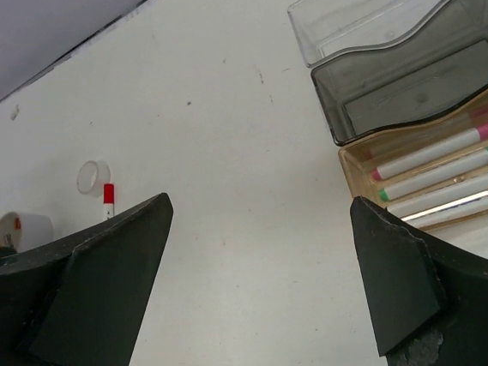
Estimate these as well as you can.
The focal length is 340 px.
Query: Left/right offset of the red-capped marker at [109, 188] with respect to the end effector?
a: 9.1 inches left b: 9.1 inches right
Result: a: 9.1 inches left
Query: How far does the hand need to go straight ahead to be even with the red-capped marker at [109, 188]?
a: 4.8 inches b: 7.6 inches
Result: b: 7.6 inches
